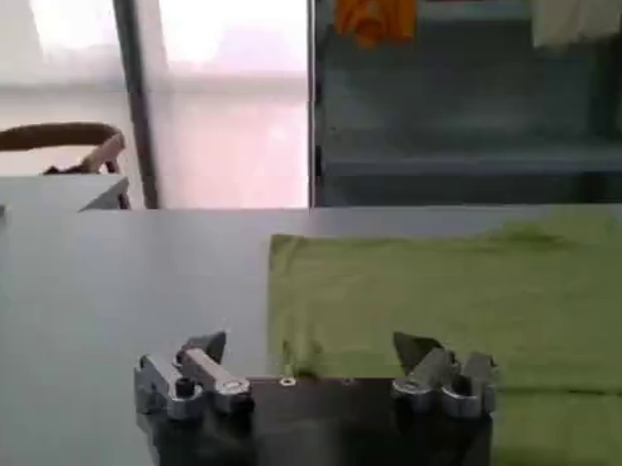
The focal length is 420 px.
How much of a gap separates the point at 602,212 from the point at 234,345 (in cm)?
51.6

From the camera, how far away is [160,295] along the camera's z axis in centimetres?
37.1

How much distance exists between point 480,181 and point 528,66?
382 mm

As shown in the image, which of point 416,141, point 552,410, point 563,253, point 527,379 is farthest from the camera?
point 416,141

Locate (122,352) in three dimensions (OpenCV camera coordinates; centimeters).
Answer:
(-14.0, 8.9, 29.9)

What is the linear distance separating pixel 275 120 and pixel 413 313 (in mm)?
1384

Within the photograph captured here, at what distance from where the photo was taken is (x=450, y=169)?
1.088 metres

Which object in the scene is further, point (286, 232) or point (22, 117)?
point (22, 117)

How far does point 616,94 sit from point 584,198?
339 mm

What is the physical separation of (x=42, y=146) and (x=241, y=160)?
774mm

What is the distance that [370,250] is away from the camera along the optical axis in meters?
0.454

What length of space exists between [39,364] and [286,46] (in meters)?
1.454

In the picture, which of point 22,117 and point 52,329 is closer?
point 52,329

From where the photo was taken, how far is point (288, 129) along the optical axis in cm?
162.8

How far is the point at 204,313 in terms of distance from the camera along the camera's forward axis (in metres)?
0.346

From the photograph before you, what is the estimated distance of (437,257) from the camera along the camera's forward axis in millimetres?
439

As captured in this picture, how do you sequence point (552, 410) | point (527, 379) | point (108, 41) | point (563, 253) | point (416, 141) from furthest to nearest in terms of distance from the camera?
point (108, 41)
point (416, 141)
point (563, 253)
point (527, 379)
point (552, 410)

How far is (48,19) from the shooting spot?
59.20 inches

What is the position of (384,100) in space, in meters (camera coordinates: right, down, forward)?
(0.238, -0.434, 1.393)

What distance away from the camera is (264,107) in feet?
5.245

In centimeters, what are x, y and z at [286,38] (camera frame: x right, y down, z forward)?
(-8.9, -69.9, 150.4)

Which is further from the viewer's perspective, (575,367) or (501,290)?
(501,290)

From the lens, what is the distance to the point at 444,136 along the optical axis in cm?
133.3
